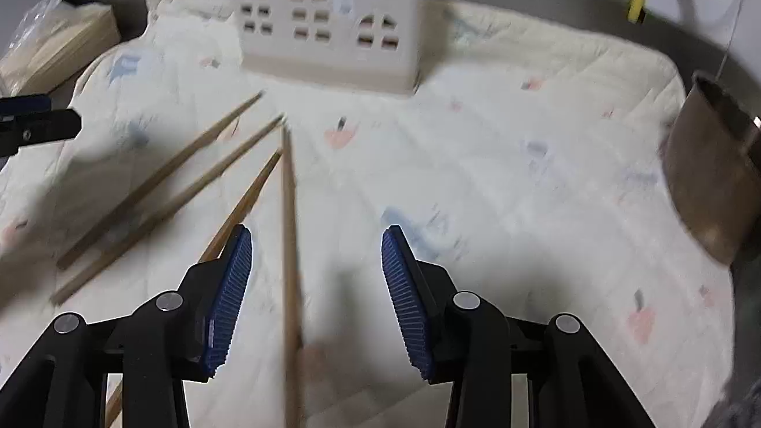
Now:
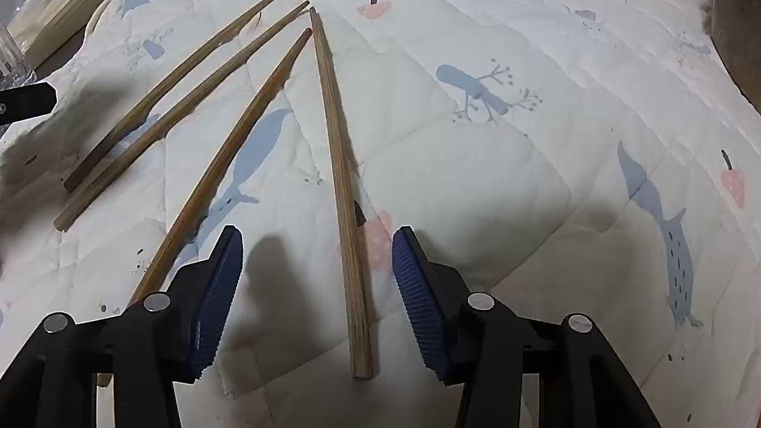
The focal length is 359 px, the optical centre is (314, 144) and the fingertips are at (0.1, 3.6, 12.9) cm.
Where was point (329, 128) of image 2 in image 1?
[285, 261]
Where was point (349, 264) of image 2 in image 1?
[288, 378]
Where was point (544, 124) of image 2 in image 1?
[466, 274]
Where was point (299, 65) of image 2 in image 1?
[267, 190]
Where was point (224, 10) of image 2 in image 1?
[206, 105]
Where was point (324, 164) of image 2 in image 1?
[278, 293]
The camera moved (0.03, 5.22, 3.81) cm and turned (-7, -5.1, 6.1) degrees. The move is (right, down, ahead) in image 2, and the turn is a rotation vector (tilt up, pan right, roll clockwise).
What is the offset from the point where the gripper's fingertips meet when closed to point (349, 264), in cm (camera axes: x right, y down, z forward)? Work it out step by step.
In image 1: (288, 378)
Lens distortion: too large to triangulate
Depth: about 12.4 cm
Right of the camera: about 1.3 cm
Down from the camera: about 4.4 cm
Offset = (right, down, depth) - fingertips = (1.3, 4.4, 12.4) - (0.1, 3.6, 12.9) = (1.2, 0.8, -0.5) cm
Between the fingers? yes
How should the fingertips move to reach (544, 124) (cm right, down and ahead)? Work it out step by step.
In image 1: (466, 274)
Lens distortion: too large to triangulate
Depth: about 14.8 cm
Right of the camera: about 11.2 cm
Down from the camera: about -1.0 cm
Offset = (right, down, depth) - fingertips = (11.2, -1.0, 14.8) - (0.1, 3.6, 12.9) = (11.1, -4.6, 1.9) cm
Between the fingers? no
